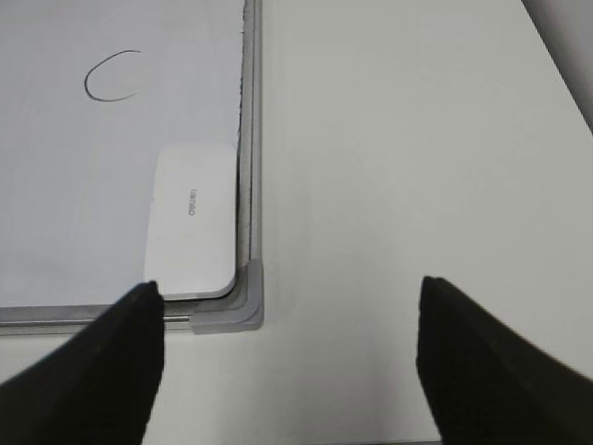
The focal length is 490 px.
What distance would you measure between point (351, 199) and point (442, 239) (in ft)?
0.25

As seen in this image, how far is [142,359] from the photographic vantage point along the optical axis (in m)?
0.10

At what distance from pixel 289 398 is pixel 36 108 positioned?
0.34m

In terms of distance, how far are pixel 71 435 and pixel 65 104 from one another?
0.44 m

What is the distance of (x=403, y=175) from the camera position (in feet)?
1.33

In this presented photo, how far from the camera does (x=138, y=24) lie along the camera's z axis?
0.52m

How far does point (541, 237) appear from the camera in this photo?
37.3cm

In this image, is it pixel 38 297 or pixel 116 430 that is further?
pixel 38 297

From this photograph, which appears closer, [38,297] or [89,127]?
[38,297]

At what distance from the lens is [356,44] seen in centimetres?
50.0

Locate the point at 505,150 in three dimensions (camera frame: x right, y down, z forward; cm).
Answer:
(17.9, -6.2, 42.1)

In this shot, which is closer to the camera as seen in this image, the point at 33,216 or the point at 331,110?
the point at 33,216

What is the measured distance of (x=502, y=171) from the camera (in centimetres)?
40.8

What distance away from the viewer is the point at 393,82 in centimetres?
46.9

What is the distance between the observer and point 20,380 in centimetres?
7.8

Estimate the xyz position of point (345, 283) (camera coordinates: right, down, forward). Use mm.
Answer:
(36, 44, 353)

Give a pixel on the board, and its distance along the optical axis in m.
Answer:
(92, 190), 0.396 m

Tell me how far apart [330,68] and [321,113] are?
0.205 feet
